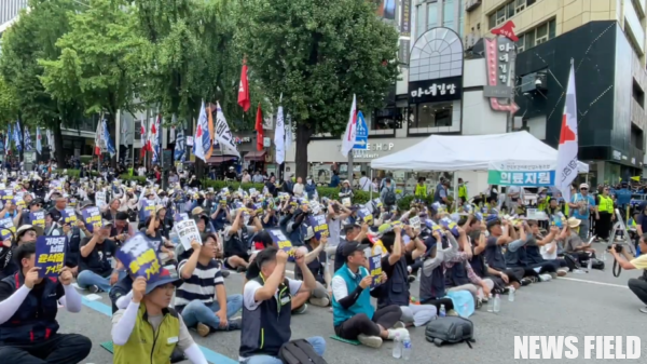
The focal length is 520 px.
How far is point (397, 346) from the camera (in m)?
5.703
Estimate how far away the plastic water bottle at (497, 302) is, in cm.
779.7
